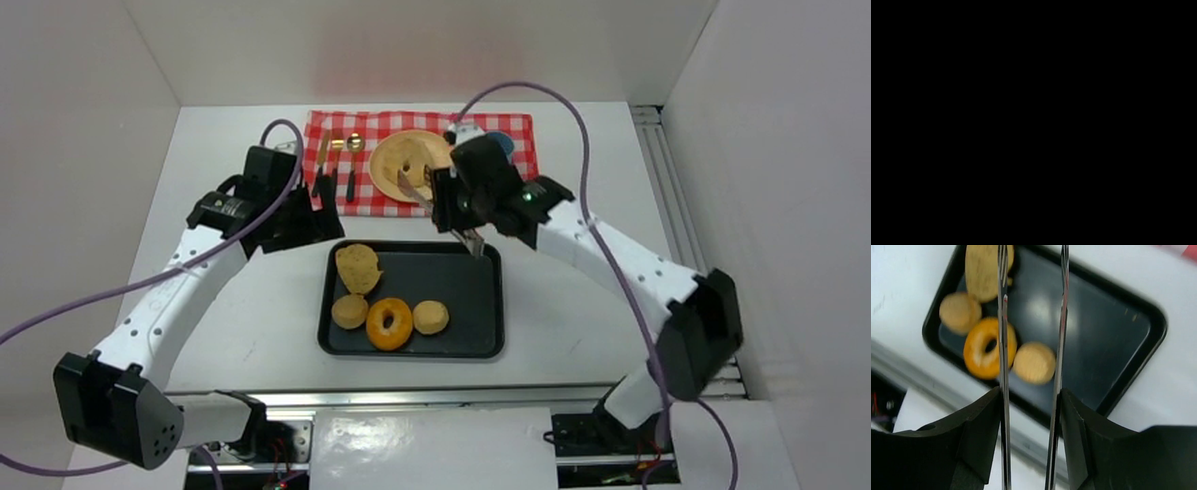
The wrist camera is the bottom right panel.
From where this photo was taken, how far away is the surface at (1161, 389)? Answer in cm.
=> About 29.6 centimetres from the camera.
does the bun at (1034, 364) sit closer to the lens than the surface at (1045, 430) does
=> yes
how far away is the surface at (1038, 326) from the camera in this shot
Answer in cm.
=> It's about 32.6 centimetres away.
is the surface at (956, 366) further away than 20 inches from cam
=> no
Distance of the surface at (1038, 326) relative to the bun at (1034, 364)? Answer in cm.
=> ~6.8 centimetres
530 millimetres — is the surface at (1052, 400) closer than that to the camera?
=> yes
